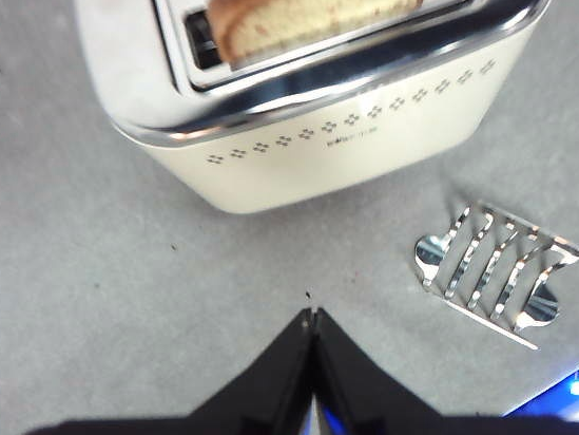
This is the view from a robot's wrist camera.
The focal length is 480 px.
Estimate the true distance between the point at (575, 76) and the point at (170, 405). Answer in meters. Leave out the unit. 0.438
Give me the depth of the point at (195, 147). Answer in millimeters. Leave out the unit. 250
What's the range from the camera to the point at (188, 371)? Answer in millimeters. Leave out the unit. 395
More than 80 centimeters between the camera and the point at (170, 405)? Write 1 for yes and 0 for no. 0
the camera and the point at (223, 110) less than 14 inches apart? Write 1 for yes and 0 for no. 1
